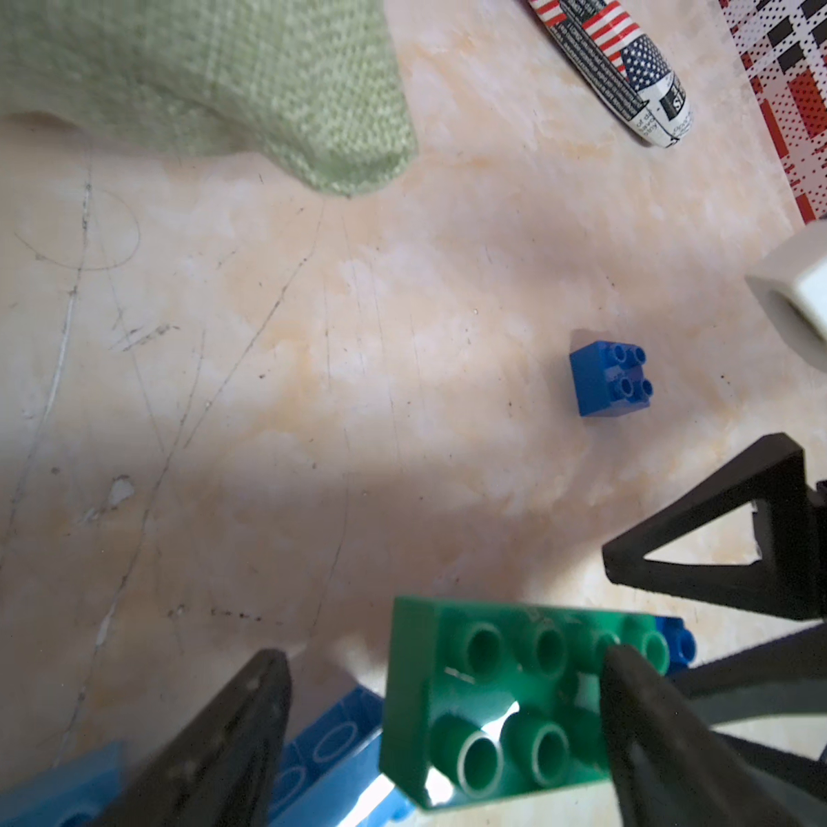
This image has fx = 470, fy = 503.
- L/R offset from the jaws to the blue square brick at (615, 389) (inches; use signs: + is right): 3.2
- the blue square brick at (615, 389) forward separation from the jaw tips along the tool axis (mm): 137
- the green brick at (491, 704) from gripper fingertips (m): 0.015
